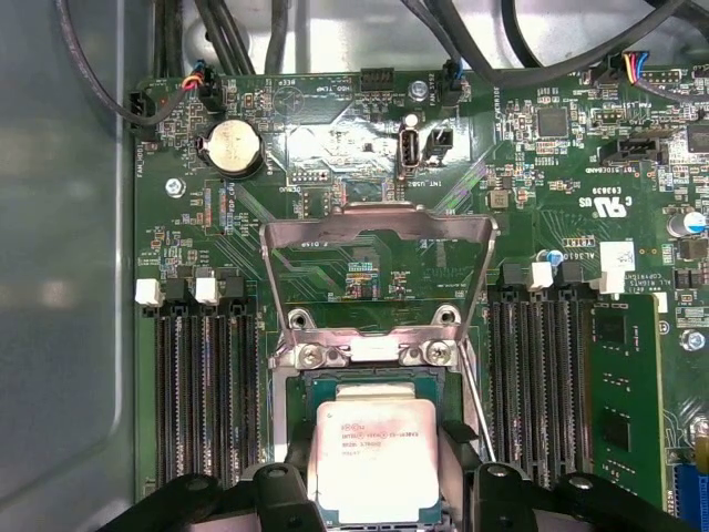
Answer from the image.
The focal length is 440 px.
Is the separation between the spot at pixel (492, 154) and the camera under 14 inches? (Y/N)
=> Y
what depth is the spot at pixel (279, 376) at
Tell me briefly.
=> Roughly 6.4 inches from the viewpoint.
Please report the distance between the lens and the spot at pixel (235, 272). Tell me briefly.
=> 6.6 inches.
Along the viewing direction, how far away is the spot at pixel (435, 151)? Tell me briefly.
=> 6.5 inches, roughly.
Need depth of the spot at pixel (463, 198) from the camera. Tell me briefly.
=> Depth: 6.6 inches.
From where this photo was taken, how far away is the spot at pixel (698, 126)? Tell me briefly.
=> About 6.6 inches from the camera.
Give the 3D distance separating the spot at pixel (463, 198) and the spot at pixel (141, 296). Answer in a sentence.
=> It's about 4.8 inches.
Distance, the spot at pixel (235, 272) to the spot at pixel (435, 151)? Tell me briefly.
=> Somewhere around 3.5 inches.
